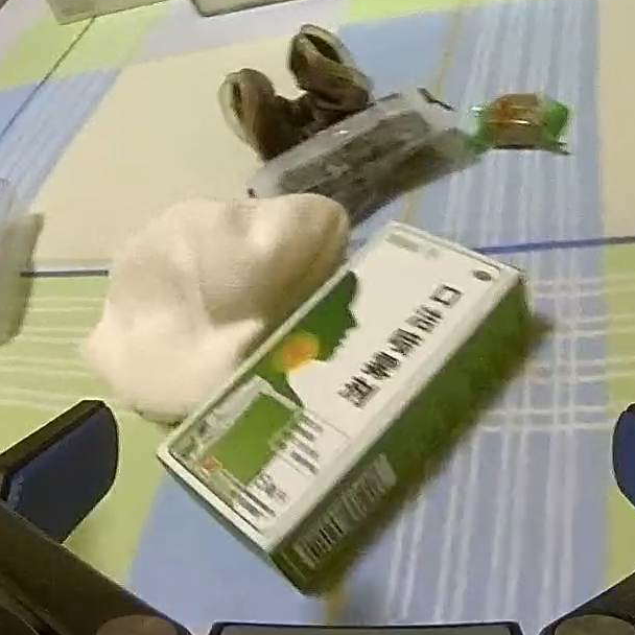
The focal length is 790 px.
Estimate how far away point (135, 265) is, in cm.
27.8
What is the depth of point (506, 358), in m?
0.25
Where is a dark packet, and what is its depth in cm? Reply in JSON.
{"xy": [367, 151], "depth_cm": 31.0}
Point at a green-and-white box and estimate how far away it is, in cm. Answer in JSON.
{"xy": [355, 389], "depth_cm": 22.3}
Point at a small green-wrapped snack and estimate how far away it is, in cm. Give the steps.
Pixel: (519, 117)
Edge pixels: (473, 120), (568, 123)
Span in the image = sqrt((568 - 473)**2 + (123 - 120)**2) = 95 px
True span ~ 4.1 cm
Depth = focal length * true span / span in the image = 790 * 4.1 / 95 = 34.1 cm
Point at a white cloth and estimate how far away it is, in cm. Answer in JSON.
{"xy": [211, 299], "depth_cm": 25.7}
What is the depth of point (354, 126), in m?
0.32
